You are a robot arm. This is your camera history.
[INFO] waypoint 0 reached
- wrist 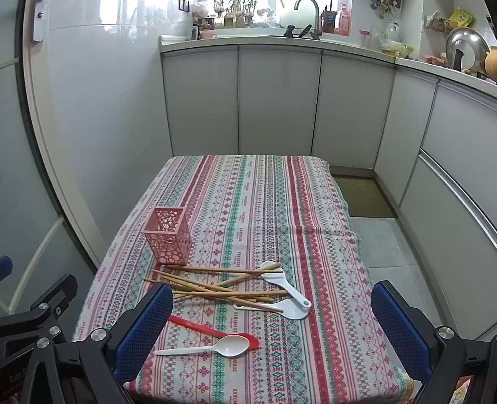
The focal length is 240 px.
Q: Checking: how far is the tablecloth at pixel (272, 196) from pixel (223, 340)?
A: About 0.429 m, straight-line.
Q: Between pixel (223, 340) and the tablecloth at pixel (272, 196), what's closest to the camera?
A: Going with pixel (223, 340).
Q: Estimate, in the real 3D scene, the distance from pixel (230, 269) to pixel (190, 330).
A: approx 0.147 m
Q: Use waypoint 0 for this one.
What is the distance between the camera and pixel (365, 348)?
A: The depth is 0.314 m.
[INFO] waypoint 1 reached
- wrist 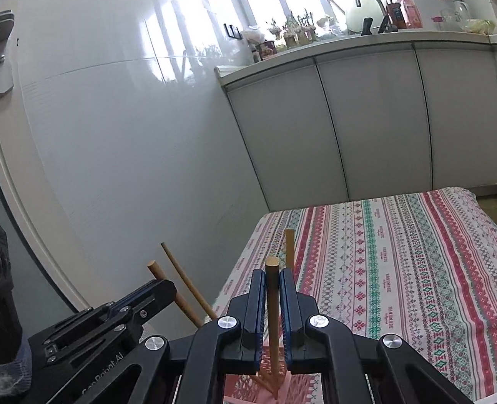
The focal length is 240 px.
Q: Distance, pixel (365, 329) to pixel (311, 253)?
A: Roughly 0.214 m in a straight line.
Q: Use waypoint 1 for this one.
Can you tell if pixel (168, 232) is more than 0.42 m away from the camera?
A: yep
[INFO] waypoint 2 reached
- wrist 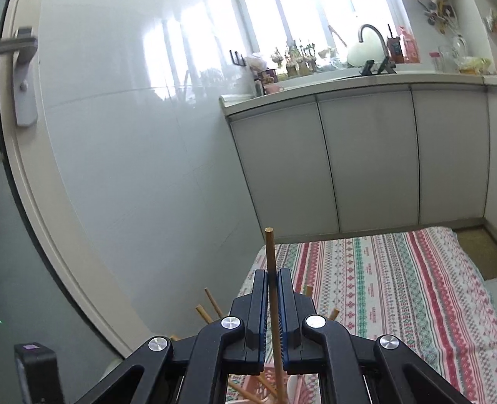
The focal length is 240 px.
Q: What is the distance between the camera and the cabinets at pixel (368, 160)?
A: Estimated at 0.894 m.
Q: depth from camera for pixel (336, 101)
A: That's 0.844 m.
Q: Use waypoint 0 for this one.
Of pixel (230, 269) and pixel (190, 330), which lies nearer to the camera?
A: Pixel (190, 330) is closest.
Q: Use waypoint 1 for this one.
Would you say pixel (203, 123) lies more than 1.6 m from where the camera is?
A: nope
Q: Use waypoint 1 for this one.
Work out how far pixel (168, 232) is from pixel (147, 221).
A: roughly 0.073 m
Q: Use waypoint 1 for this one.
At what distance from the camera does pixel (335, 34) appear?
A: Approximately 1.120 m.
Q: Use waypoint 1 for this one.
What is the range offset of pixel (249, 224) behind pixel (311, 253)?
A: Roughly 0.533 m farther from the camera.
